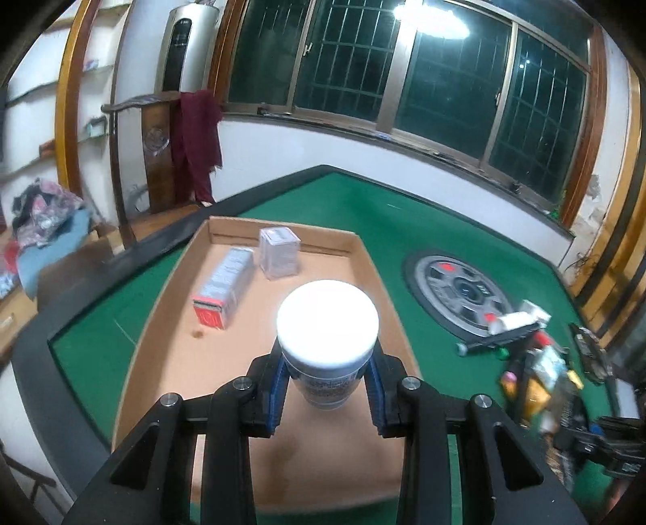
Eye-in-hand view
1. Before I pick it up, is the small white box @ (279, 246) wider than 0.9 inches? (yes/no)
Yes.
2. Quick one: the small white box @ (279, 246) or the shallow cardboard tray @ (324, 460), which is farther out from the camera?
Between the shallow cardboard tray @ (324, 460) and the small white box @ (279, 246), the more distant from the lens is the small white box.
